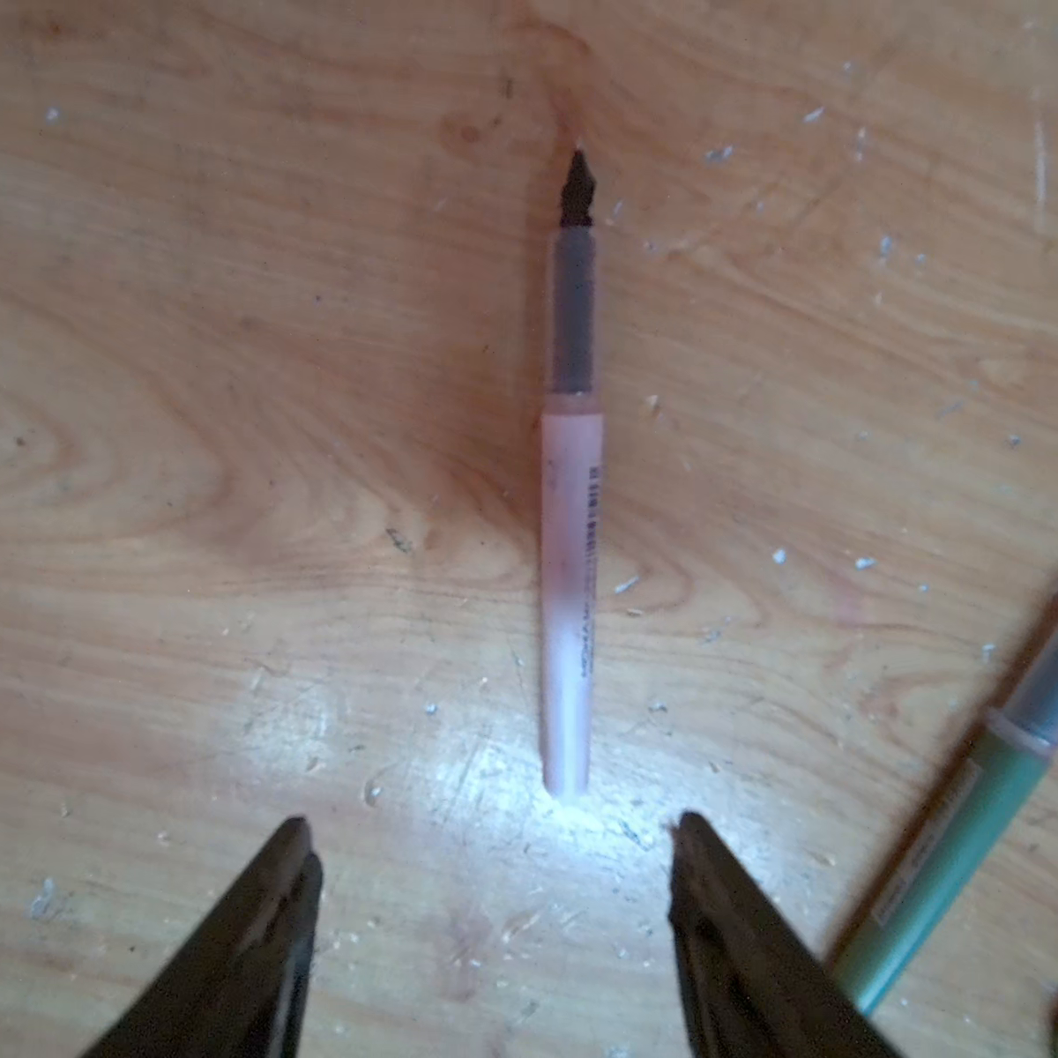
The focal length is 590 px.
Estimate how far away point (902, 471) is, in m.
0.12
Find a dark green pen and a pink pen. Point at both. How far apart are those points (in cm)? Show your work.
Dark green pen: pixel (1007, 762), depth ≈ 12.9 cm
Pink pen: pixel (571, 424), depth ≈ 11.1 cm
Offset across the image ≈ 11.8 cm
Depth offset = 12.9 − 11.1 = 1.8 cm
Total distance = √(offset across the image² + depth offset²) = √(11.8² + 1.8²) = 11.9 cm
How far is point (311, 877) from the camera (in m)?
0.10
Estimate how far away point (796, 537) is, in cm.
12.8
